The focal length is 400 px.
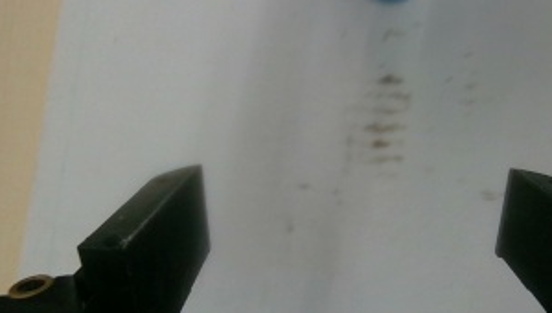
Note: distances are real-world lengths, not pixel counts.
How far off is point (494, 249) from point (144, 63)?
28.3cm

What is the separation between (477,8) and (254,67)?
6.32 inches

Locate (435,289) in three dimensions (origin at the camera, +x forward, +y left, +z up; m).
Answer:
(0.252, -0.106, -0.089)

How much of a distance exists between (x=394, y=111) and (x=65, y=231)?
26.0 centimetres

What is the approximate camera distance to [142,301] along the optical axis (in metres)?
0.074

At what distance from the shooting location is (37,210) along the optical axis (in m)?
0.319

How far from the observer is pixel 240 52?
29.9 centimetres

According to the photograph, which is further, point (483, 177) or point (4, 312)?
point (483, 177)

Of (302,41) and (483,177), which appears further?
(302,41)

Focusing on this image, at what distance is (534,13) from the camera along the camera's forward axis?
0.848 ft

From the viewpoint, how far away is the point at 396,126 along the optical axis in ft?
0.883

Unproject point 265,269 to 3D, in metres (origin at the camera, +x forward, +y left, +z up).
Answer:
(0.277, 0.007, -0.079)

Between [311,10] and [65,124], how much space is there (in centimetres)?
20.7

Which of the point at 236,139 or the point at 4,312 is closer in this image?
the point at 4,312

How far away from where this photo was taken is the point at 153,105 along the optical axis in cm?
30.9

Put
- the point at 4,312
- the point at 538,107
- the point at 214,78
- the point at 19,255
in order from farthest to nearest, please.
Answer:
the point at 19,255 > the point at 214,78 > the point at 538,107 > the point at 4,312

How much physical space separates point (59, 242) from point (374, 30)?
28.1cm

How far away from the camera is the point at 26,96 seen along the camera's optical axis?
346 millimetres

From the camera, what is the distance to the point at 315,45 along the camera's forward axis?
0.943 ft

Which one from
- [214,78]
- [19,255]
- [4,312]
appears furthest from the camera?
[19,255]

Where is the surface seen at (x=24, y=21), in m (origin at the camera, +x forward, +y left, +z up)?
(0.352, 0.206, 0.111)

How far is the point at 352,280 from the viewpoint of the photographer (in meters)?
0.264

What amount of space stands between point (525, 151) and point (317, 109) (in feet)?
0.467
